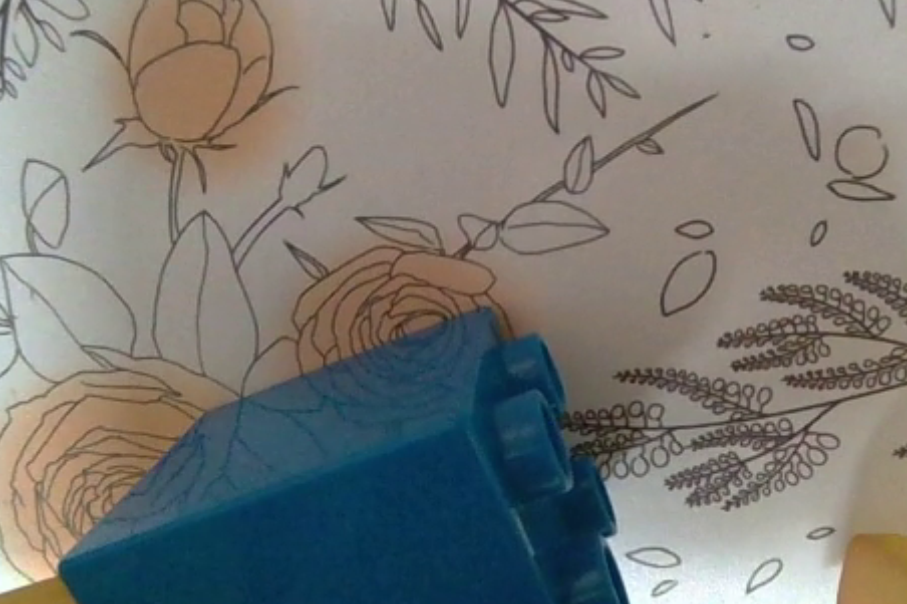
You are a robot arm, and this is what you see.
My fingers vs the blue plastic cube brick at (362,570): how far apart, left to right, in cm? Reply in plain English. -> My estimate is 1.5 cm left.
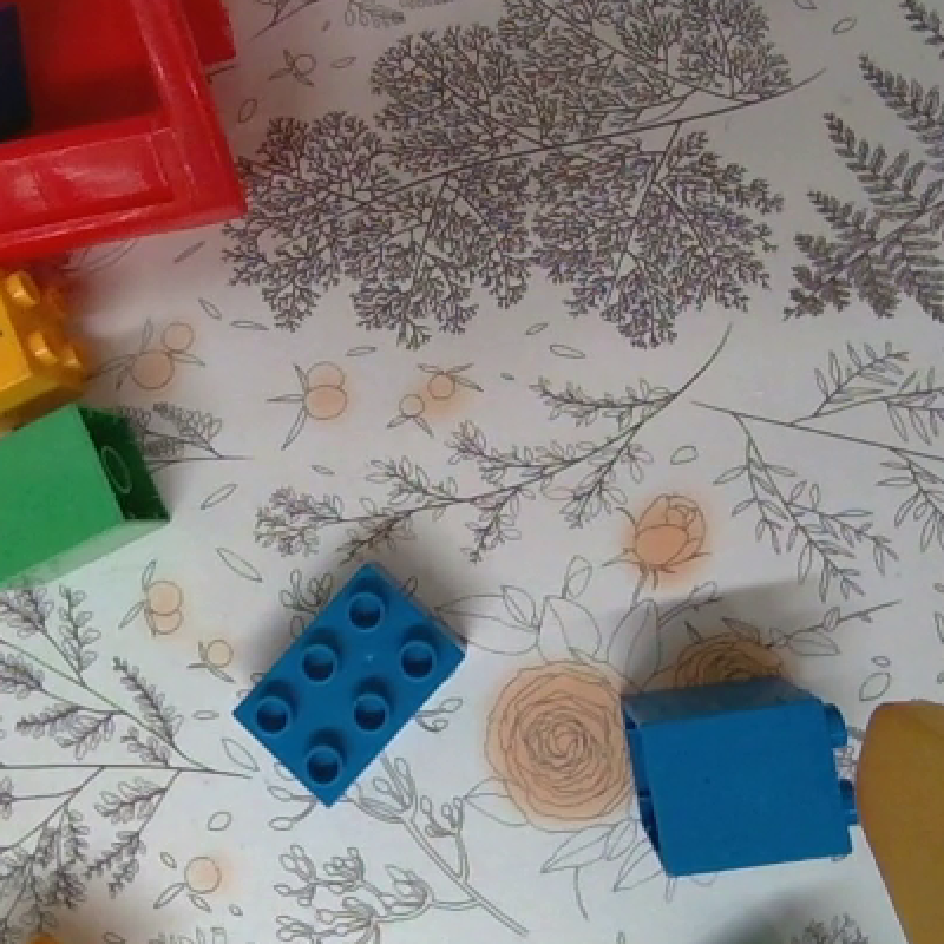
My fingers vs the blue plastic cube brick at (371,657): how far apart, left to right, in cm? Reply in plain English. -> My estimate is 0.5 cm left.
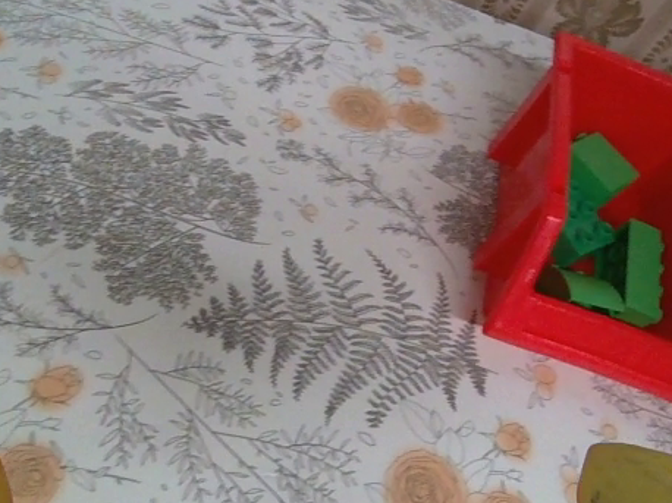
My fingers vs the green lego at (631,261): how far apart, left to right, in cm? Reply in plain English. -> My estimate is 19.1 cm right.
